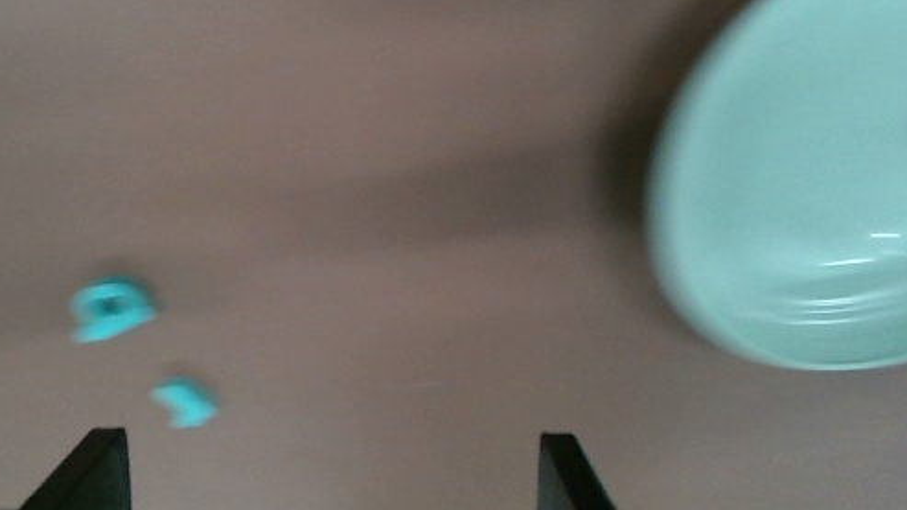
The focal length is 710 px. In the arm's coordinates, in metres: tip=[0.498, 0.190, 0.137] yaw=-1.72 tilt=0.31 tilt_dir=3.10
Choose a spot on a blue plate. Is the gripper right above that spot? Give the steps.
Blue plate: at (810, 188)
Going straight down, the gripper lands at: (343, 192)
Error right in the picture ≈ 0.196 m
Error up in the picture ≈ -0.002 m
Picture right, in the arm's axes = (cos(yaw), sin(yaw)) = (cos(-1.72), sin(-1.72)) = (-0.149, -0.989)
Picture up, in the arm's axes = (-sin(yaw), cos(yaw)) = (0.989, -0.149)
Move = error right × picture right + error up × picture up = 0.196 × (-0.149, -0.989) + (-0.002) × (0.989, -0.149) = (-0.031, -0.194) m
New position = tip + move = (0.498, 0.190) + (-0.031, -0.194) = (0.467, -0.004) m
Length of the move = √((-0.031)² + (-0.194)²) = 0.196 m
Lined up (within 0.02 m)? 0.196 ≥ 0.02, so no
